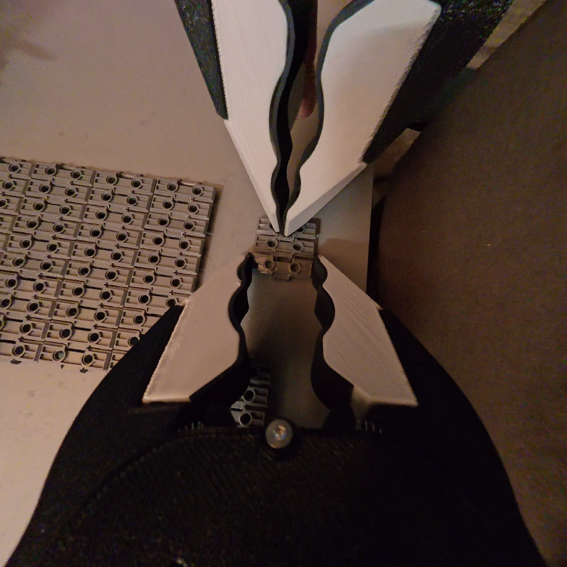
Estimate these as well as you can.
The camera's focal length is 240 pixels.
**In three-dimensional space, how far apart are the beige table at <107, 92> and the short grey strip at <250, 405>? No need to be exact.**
23 cm

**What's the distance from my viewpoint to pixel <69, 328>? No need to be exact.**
14 cm

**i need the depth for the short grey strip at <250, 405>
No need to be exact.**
13 cm

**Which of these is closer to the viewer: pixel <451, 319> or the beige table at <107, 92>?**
pixel <451, 319>

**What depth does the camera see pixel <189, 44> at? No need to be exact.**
18 cm

